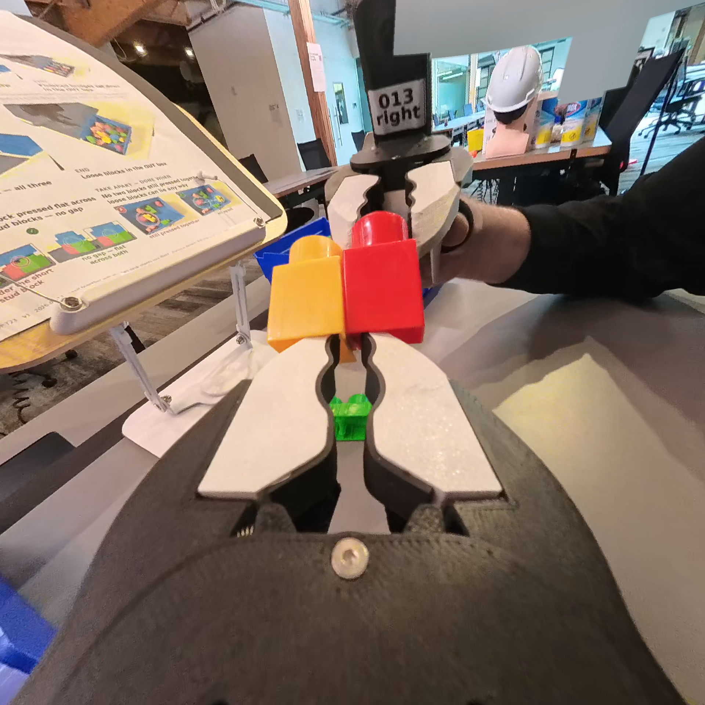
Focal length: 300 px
### How far is point (383, 490) from point (22, 345), in inches? Just the number.
10.5

### Is point (461, 177) further away from the camera than point (22, 345)? Return a boolean.
False

### How far away from the viewer does point (383, 490) sit, in inches? Just the number.
2.8

### Estimate the distance between the camera and point (614, 465). (in inches) Just the number.
9.0

### depth of point (242, 203)
(in inches) Just the number.
13.9

### For this image, determine the depth of point (433, 376). (in inches) Just the number.
3.7

### the depth at point (665, 52), in inches? Just the number.
57.1

